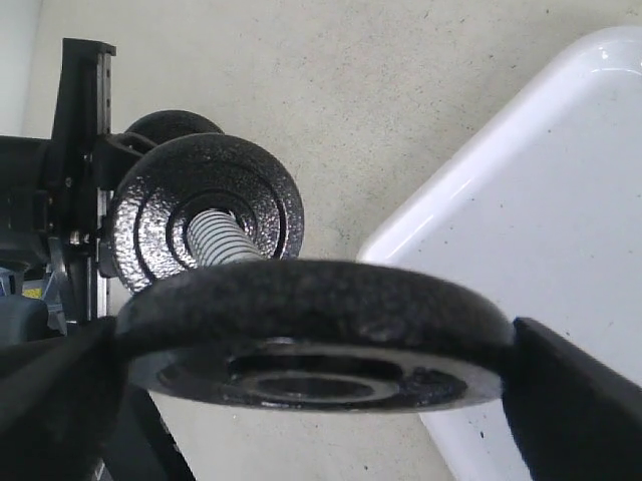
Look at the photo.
What's the camera's distance to the tray located at column 547, row 200?
Answer: 22.5 cm.
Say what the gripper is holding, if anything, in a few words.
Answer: a round black disc
Range to the spot at column 589, row 390?
Answer: 7.8 cm.
how far away is the spot at column 606, row 249 from the camera in this shot
Answer: 20.8 cm.
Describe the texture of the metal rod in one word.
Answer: threaded
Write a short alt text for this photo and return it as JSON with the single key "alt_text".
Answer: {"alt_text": "A gripper holds a round black disc near a threaded metal rod with more black discs, beside a white tray on a beige surface."}
So how far away from us is the spot at column 384, row 90 in this picture?
Answer: 29.1 cm.
